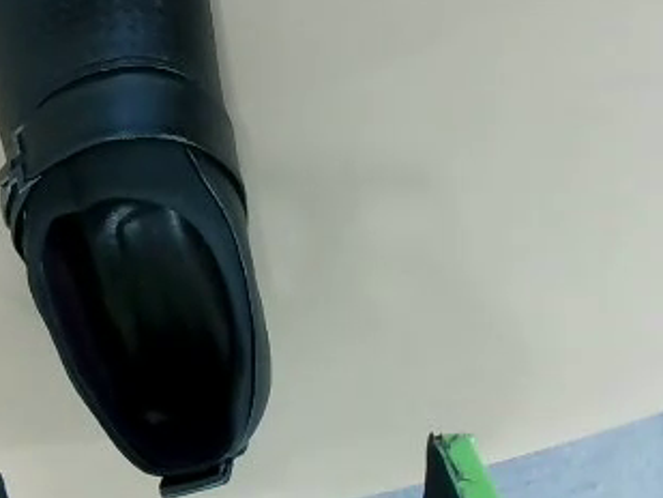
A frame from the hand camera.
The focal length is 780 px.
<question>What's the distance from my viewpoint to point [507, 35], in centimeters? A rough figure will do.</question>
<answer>29</answer>
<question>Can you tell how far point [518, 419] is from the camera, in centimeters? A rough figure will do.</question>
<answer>35</answer>
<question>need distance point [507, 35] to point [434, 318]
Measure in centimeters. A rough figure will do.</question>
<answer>12</answer>
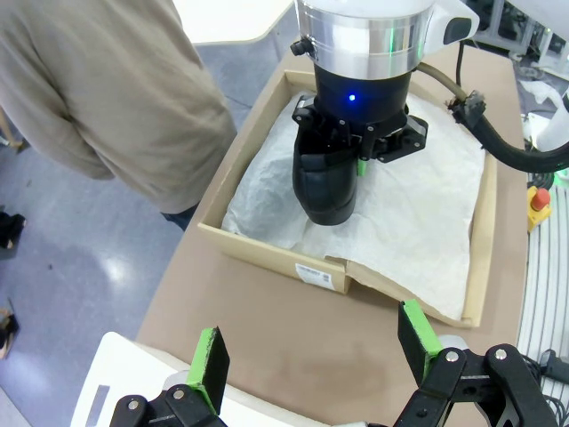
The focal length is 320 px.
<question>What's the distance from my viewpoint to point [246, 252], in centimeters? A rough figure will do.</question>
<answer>46</answer>
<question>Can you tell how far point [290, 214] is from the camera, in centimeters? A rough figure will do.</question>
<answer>45</answer>
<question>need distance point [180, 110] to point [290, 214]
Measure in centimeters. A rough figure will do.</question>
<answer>30</answer>
